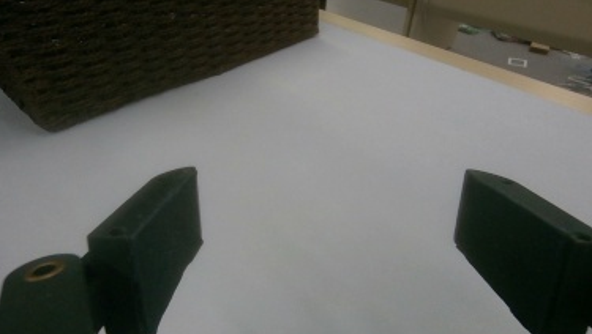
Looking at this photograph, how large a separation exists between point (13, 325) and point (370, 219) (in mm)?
222

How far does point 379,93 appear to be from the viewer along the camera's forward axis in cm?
38.7

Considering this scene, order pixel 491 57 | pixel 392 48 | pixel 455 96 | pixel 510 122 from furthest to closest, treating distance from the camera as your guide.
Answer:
pixel 491 57 → pixel 392 48 → pixel 455 96 → pixel 510 122

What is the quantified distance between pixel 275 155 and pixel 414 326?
0.561ft

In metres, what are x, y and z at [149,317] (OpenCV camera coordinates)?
(-0.030, 0.031, 0.070)

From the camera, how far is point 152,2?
1.069 feet

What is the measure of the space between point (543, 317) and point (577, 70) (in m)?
2.42

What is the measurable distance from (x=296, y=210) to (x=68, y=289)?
201 millimetres

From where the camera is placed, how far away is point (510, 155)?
30.6 centimetres

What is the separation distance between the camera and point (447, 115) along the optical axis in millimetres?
353

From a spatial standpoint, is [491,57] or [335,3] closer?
[491,57]

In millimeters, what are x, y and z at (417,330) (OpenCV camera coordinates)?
(67, 91, 190)

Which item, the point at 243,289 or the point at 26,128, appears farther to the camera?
the point at 26,128

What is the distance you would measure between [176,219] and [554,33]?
5.611 ft

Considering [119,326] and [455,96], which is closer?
[119,326]

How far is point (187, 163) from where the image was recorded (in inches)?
11.54

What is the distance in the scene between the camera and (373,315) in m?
0.20

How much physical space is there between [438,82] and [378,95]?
0.278 feet

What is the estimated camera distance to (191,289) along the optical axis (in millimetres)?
207

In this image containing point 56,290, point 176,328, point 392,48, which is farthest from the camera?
point 392,48

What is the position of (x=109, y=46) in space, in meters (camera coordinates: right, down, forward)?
(-0.175, -0.113, 0.318)

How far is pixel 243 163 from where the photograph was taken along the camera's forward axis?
29.4 centimetres

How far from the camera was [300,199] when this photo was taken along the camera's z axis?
263 mm
